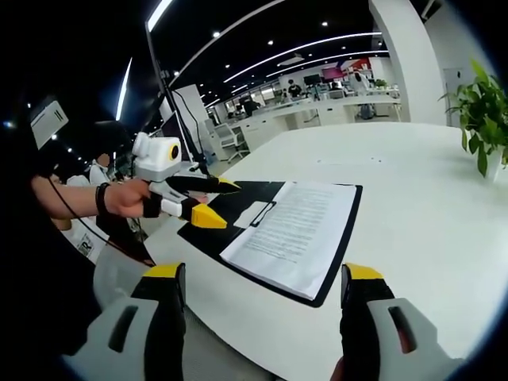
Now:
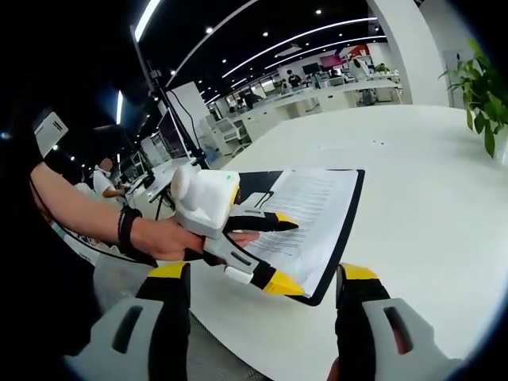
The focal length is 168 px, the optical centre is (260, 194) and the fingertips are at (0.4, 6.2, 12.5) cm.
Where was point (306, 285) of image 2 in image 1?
[309, 289]
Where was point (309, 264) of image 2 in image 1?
[311, 271]
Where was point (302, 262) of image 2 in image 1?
[305, 268]
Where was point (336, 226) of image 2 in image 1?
[335, 236]
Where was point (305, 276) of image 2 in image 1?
[308, 281]
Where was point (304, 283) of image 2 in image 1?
[307, 287]
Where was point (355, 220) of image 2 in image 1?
[353, 231]
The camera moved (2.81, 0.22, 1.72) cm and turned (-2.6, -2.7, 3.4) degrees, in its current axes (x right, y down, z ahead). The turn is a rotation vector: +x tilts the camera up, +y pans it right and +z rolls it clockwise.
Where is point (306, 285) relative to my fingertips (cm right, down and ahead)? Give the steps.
In image 1: (309, 289)
Lens distortion: too large to triangulate
Depth by eye: about 19.8 cm
Right of the camera: about 6.3 cm
Down from the camera: about 12.4 cm
Offset = (right, down, depth) - fingertips = (6.3, 12.4, 19.8) - (0.4, 6.2, 12.5) = (5.9, 6.2, 7.3) cm
Would the fingertips close on that exact spot? no
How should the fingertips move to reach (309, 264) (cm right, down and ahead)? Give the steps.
In image 1: (311, 271)
Lens distortion: too large to triangulate
Depth by eye: about 22.0 cm
Right of the camera: about 7.1 cm
Down from the camera: about 10.2 cm
Offset = (right, down, depth) - fingertips = (7.1, 10.2, 22.0) - (0.4, 6.2, 12.5) = (6.7, 4.0, 9.5) cm
Would the fingertips close on that exact spot? no
